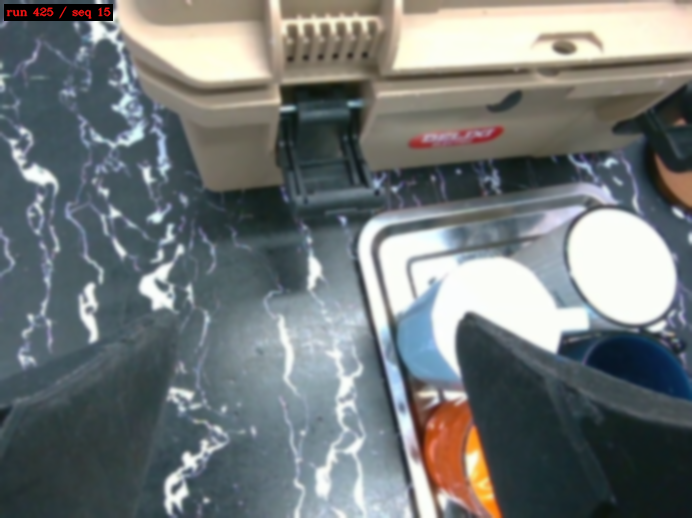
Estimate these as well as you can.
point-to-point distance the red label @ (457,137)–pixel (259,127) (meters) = 0.166
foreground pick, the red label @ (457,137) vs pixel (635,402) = pixel (635,402)
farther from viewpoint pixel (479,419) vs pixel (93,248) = pixel (93,248)
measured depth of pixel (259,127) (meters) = 0.279
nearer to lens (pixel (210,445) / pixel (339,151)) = pixel (339,151)
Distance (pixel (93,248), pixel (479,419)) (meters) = 0.334
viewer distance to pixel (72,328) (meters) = 0.341
